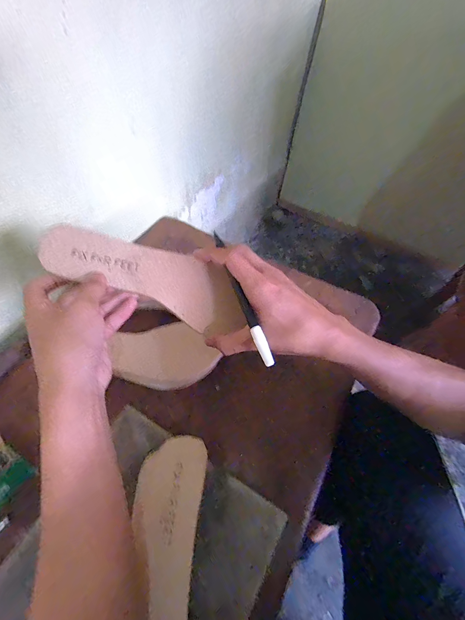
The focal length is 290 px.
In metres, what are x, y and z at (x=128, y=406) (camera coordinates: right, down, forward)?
(-0.131, 0.122, 0.364)

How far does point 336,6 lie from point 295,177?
0.475m

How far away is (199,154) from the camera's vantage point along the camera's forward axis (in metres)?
0.661

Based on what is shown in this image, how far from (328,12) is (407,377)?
1.010 metres

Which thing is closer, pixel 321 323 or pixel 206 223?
pixel 321 323

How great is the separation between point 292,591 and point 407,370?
0.591 m

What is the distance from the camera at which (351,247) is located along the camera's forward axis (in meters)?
1.155

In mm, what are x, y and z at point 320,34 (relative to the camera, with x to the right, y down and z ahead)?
(252, -791, 828)

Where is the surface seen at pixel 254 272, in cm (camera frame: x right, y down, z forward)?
(2.0, -3.5, 27.0)

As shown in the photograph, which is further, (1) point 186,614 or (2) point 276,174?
(2) point 276,174

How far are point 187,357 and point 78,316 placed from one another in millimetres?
173

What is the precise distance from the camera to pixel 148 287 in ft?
1.001

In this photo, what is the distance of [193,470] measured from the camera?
0.301 meters

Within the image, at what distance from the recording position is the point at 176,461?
30.7cm

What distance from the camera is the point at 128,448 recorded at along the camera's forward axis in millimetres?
332

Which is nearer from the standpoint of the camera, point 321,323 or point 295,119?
point 321,323

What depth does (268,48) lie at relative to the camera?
0.669 metres

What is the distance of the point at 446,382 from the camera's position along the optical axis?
292 millimetres

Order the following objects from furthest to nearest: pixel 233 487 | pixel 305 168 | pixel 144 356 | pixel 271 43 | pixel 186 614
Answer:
pixel 305 168
pixel 271 43
pixel 144 356
pixel 233 487
pixel 186 614

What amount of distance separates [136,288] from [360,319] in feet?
1.197

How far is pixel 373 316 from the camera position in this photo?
1.580 ft

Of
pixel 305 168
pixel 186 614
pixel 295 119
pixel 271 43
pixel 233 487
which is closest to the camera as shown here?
pixel 186 614

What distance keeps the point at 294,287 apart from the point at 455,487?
0.310m
